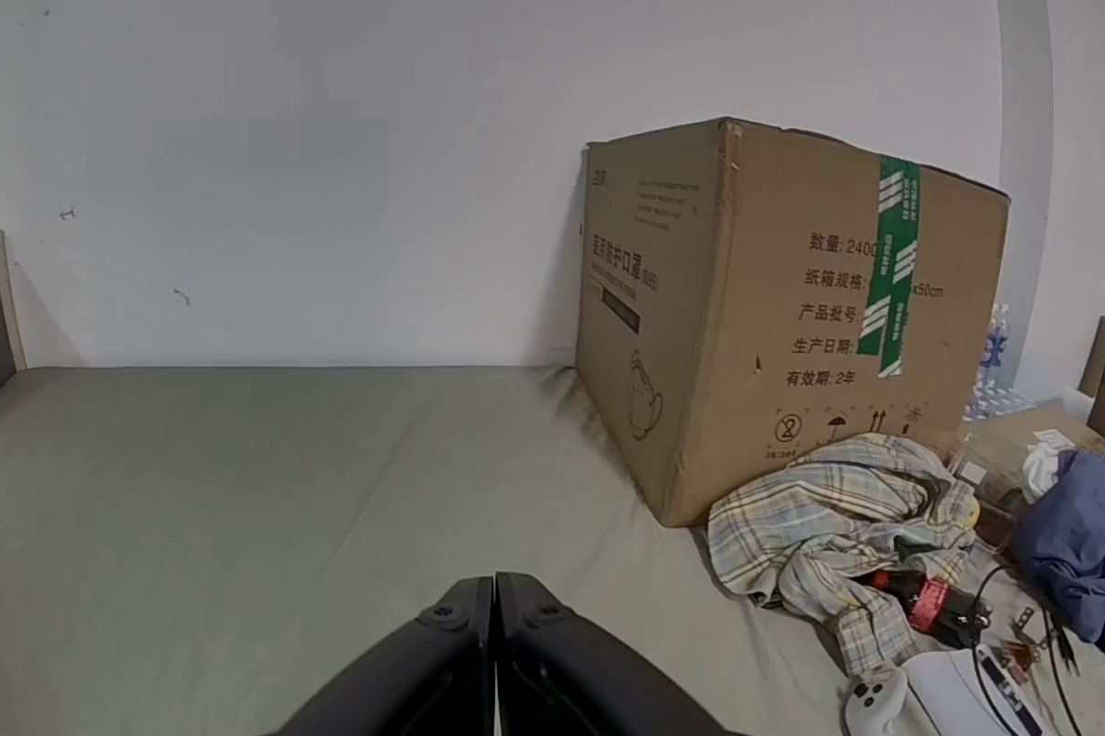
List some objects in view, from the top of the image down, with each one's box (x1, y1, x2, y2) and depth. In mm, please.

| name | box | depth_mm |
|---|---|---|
| large cardboard box | [578, 119, 1008, 525] | 532 |
| plaid shirt | [708, 434, 978, 675] | 508 |

